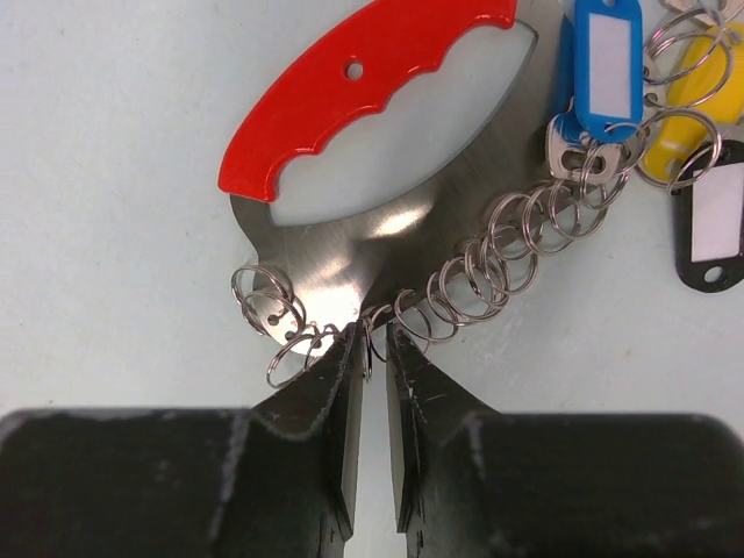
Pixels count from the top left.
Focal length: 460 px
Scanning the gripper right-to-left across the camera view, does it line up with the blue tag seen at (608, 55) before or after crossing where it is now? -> before
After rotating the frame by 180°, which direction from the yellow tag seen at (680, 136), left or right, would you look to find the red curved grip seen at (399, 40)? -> right
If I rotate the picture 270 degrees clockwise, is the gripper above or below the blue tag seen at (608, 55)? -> below
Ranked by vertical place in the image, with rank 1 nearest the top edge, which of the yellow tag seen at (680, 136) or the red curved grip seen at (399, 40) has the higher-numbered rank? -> the yellow tag
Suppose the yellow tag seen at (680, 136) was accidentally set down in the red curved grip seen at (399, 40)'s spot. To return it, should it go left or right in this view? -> right
